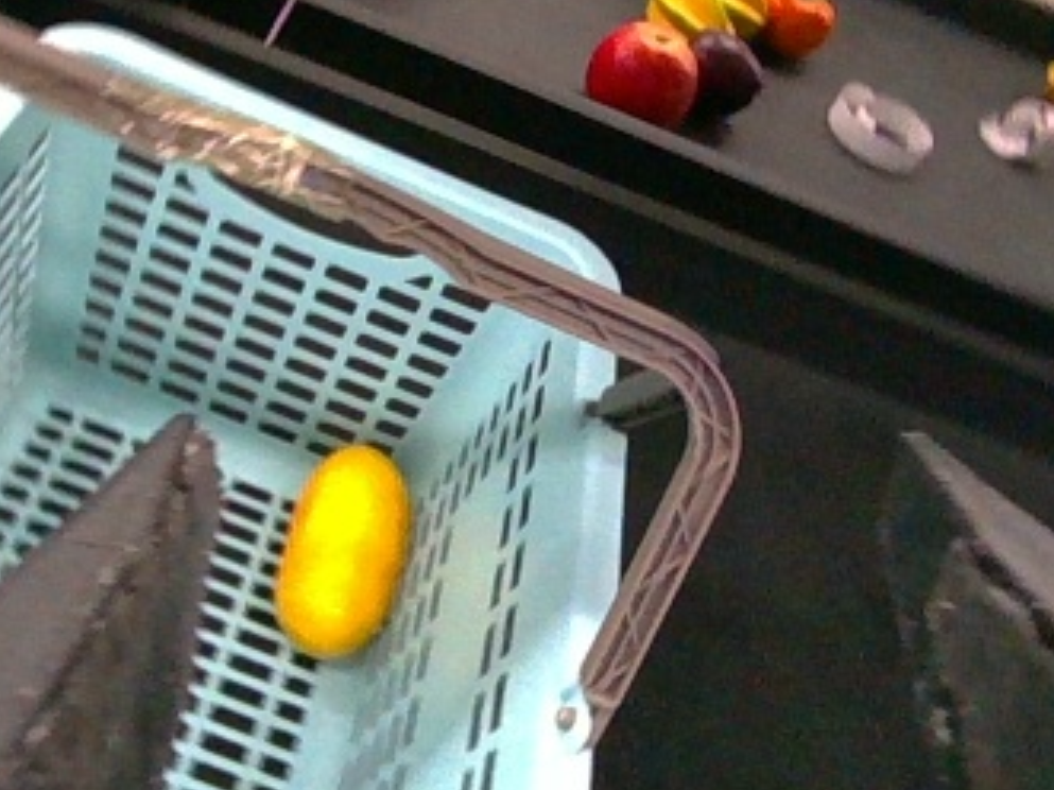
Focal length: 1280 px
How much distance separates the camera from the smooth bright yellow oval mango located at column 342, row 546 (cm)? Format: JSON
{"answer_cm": 59.4}
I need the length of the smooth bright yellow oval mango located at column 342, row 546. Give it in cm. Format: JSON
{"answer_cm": 10.6}
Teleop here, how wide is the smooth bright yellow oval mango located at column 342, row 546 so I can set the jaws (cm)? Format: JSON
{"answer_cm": 5.9}
